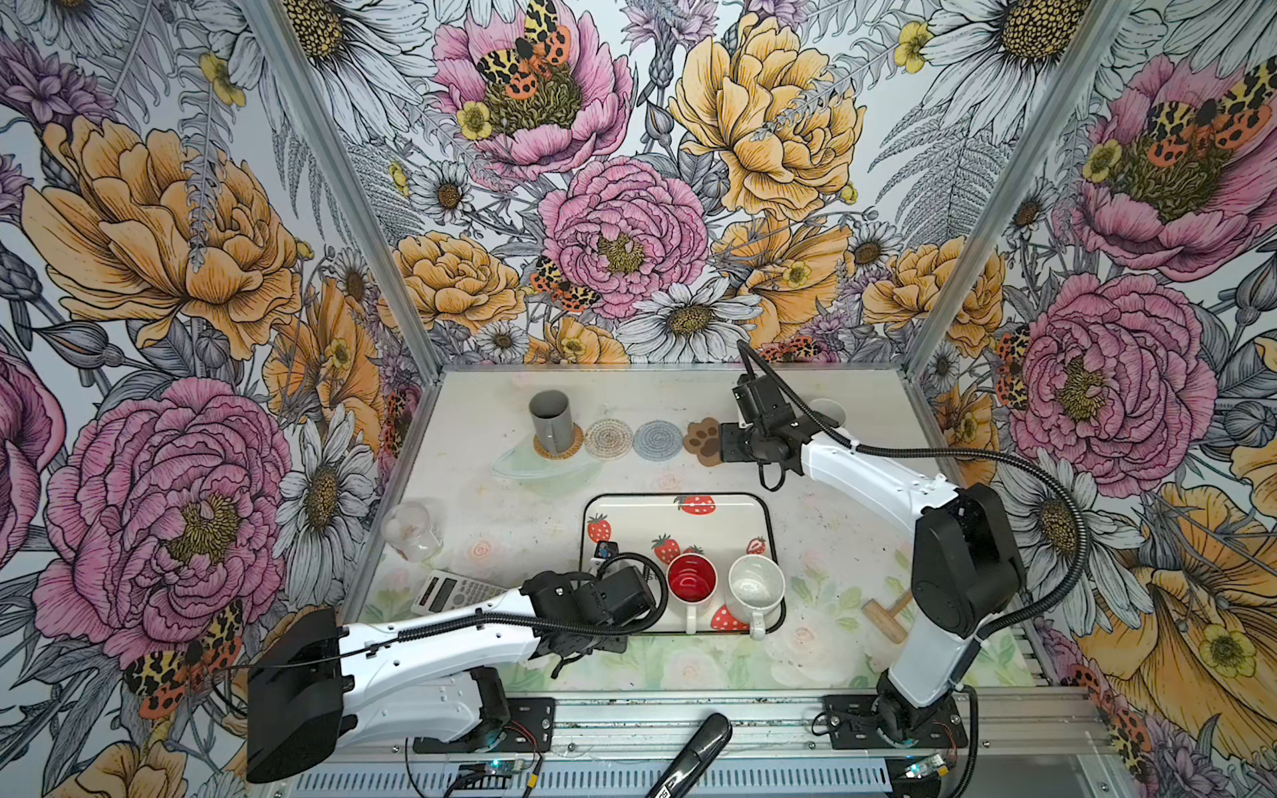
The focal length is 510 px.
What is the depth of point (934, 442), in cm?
113.3
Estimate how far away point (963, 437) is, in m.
1.10
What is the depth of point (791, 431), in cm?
67.4
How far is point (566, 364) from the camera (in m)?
1.29
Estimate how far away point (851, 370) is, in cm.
127.9
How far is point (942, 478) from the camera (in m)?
0.52
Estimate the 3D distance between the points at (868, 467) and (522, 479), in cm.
69.9
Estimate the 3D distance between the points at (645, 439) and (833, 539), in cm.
42.5
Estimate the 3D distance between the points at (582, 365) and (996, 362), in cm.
90.9
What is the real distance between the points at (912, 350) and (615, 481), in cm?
80.9
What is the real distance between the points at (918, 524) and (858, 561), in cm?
48.0
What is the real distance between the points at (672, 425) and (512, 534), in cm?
40.7
